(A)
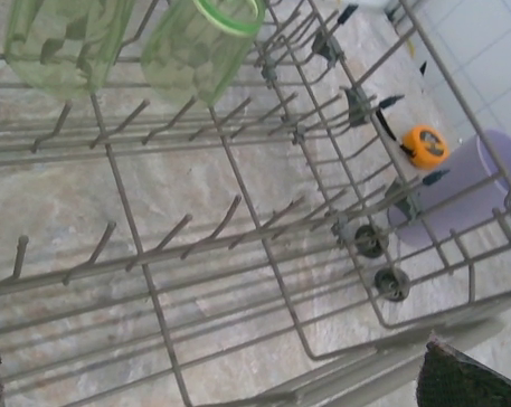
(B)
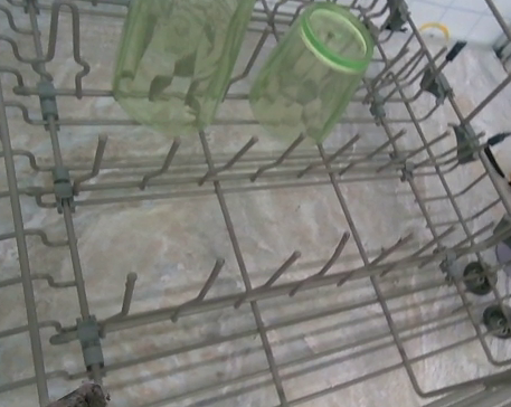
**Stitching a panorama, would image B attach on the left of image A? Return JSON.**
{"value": "yes"}

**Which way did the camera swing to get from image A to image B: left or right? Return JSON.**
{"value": "left"}

